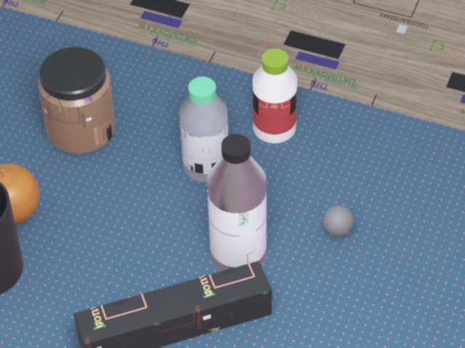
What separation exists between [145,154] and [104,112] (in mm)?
74

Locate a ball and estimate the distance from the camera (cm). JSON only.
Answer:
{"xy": [338, 220], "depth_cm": 158.4}

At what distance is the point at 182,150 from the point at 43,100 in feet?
0.557

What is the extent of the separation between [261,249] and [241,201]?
101 mm

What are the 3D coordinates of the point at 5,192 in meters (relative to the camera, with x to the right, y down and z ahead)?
(-0.240, 0.020, 1.514)

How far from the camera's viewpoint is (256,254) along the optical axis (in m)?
1.560

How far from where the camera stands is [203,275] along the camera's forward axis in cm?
157.7

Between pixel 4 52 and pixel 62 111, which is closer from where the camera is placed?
pixel 62 111

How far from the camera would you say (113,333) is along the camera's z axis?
1474 millimetres

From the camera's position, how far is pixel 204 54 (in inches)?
120.95

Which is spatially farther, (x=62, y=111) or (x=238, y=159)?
(x=62, y=111)

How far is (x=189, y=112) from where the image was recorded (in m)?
1.593

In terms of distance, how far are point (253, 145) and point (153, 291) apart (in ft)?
0.894

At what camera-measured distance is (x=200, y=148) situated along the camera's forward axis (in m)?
1.620

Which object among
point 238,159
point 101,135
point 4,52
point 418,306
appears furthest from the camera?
point 4,52

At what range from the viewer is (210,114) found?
1.590m

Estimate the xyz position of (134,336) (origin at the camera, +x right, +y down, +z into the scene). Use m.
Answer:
(-0.102, 0.169, 1.485)

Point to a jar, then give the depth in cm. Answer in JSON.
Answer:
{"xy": [76, 100], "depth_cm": 162.4}

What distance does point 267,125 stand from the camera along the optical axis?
1681mm
